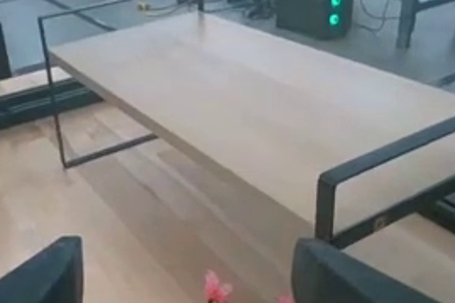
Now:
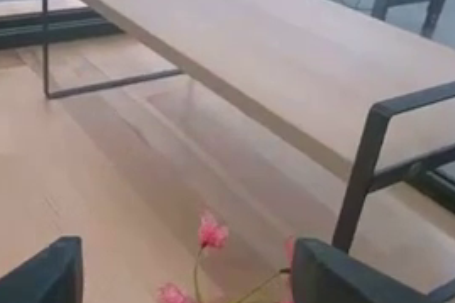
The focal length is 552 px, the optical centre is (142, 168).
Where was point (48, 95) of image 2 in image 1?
[65, 164]
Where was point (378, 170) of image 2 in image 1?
[336, 231]
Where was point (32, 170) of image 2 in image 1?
[52, 241]
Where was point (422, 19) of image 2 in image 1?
[454, 19]
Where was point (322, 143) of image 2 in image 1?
[289, 208]
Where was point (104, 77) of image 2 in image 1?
[117, 138]
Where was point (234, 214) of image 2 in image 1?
[243, 265]
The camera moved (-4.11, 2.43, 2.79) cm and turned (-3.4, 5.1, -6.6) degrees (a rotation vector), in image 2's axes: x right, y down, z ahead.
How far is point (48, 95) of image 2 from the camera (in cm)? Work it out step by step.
Same point in image 1: (65, 164)
Lens distortion: small
Without the rotation = (65, 164) rotated by (3.4, -5.1, 6.6) degrees = (17, 119)
Parallax in x = 17 − 48 = -31 px
Pixels from centre = 17 − 142 = -125 px
Depth = (focal length × move right − pixels from centre × move ahead) ÷ parallax = (552 × (-4.11) − (-125) × 2.79) ÷ (-31) = (-2268.72 − (-348.75)) ÷ (-31) = -1919.97 ÷ (-31) = 61.9 cm
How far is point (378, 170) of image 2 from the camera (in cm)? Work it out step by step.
Same point in image 1: (336, 231)
Lens distortion: small
Without the rotation = (336, 231) rotated by (3.4, -5.1, 6.6) degrees = (275, 215)
Parallax in x = 275 − 378 = -103 px
Pixels from centre = 275 − 142 = 133 px
Depth = (focal length × move right − pixels from centre × move ahead) ÷ parallax = (552 × (-4.11) − 133 × 2.79) ÷ (-103) = (-2268.72 − 371.07) ÷ (-103) = -2639.79 ÷ (-103) = 25.6 cm
